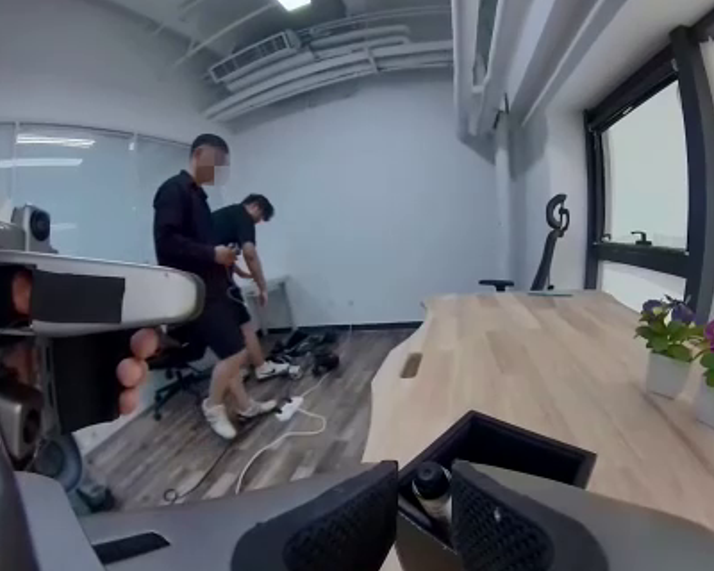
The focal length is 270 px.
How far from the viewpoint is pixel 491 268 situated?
2532mm

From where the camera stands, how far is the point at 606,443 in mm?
185

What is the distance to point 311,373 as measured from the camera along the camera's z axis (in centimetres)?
223.8

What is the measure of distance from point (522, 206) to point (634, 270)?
1.278 meters

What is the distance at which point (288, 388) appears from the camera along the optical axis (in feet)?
6.720

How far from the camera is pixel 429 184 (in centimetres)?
263.8

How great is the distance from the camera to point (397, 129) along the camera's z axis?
2.653 metres

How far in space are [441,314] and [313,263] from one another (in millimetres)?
2577

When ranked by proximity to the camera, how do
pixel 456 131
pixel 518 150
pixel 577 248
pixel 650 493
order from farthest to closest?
pixel 456 131, pixel 518 150, pixel 577 248, pixel 650 493

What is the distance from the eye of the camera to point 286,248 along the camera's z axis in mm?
3335

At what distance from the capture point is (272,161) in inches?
126.13

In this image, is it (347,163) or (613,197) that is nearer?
(613,197)

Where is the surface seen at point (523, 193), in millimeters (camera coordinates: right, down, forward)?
(1372, -846, 2008)

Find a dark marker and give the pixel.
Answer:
(427, 488)

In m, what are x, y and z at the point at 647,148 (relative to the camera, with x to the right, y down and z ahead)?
(1.239, -0.716, 0.744)

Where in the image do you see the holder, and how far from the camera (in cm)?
(529,446), 11.8 cm

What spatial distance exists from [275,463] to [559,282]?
1971 millimetres

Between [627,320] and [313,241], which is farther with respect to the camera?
[313,241]

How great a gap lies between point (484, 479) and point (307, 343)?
2.871m
